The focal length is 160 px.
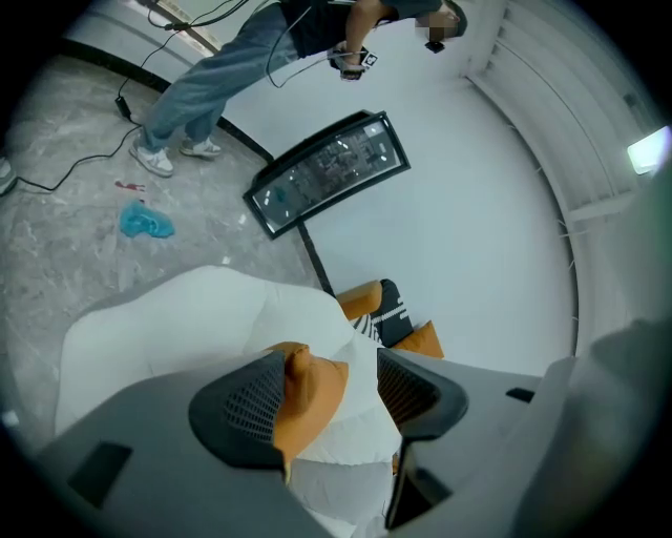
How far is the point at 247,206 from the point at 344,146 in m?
0.77

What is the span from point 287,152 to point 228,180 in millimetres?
506

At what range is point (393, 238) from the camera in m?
1.33

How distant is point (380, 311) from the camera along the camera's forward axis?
1.28 meters

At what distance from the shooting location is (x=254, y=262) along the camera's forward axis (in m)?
0.88

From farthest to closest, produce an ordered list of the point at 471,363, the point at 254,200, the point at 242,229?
the point at 471,363, the point at 254,200, the point at 242,229

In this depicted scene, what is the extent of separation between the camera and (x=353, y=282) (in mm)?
1446

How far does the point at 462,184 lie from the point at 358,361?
5.517 feet

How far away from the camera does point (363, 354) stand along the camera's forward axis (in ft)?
1.29

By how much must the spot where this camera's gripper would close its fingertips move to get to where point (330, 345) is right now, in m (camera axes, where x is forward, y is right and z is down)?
(0.262, -0.019, 0.130)

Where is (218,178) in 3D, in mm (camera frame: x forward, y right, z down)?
(822, -758, -611)

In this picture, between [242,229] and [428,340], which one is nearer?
[242,229]

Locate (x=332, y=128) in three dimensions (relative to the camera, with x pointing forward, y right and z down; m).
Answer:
(0.939, -0.016, -1.046)

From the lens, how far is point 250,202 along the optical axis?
998mm

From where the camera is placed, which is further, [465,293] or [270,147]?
[270,147]

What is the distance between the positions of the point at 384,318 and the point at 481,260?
1013 millimetres

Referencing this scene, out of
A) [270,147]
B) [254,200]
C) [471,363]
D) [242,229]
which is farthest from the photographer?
[270,147]

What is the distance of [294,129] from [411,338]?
229.5cm

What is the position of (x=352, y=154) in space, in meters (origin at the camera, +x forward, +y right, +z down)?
(0.843, 0.108, -0.710)

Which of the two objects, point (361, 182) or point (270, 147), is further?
point (270, 147)

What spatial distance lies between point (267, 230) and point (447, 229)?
1471 millimetres

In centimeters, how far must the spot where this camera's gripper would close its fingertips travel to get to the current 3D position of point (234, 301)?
23.7

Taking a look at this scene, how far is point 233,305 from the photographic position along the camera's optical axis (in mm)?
254

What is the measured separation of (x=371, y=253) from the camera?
1391mm

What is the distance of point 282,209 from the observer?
40.52 inches

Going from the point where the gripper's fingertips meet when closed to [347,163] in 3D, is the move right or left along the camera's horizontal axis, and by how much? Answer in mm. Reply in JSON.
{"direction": "right", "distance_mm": 69}

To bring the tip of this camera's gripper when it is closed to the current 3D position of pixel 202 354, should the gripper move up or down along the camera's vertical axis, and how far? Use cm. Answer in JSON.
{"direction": "down", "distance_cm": 8.4}
